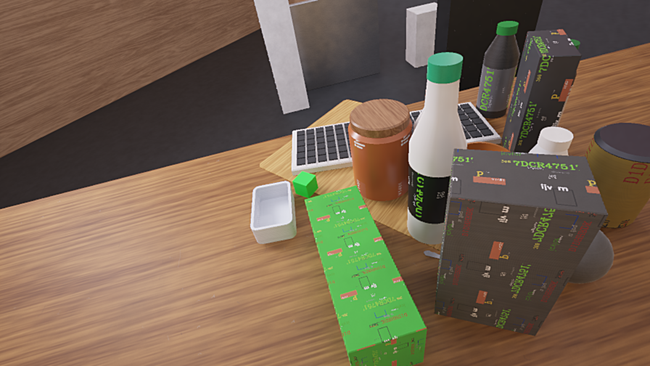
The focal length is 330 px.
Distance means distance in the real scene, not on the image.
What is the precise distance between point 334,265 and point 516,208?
0.580 ft

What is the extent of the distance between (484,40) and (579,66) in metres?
1.086

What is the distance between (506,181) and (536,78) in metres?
0.238

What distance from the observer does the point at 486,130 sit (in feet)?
1.846

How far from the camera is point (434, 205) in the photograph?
0.379 metres

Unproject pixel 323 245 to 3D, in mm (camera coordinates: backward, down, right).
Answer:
(-358, 69, -2)

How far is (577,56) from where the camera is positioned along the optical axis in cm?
37.7

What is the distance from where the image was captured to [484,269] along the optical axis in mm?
284

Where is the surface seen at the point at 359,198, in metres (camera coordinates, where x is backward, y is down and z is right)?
(-0.405, 0.019, 0.043)

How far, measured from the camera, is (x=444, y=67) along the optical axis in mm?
288

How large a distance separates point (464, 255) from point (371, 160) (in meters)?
0.195

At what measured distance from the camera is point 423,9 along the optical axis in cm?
239.3

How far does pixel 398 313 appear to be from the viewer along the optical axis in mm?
290

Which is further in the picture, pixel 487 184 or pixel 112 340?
pixel 112 340

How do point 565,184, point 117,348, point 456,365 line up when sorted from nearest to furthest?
point 565,184 → point 456,365 → point 117,348

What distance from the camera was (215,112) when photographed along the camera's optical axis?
2545 mm

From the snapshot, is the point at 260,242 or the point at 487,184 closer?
the point at 487,184

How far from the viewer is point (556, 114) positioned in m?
0.426

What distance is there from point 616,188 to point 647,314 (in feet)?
0.431

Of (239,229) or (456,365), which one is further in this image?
(239,229)

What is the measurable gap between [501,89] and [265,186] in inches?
17.45

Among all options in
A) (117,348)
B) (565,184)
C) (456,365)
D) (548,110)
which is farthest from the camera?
(548,110)

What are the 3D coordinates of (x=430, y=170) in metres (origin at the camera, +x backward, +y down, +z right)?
(-0.348, -0.013, 0.112)
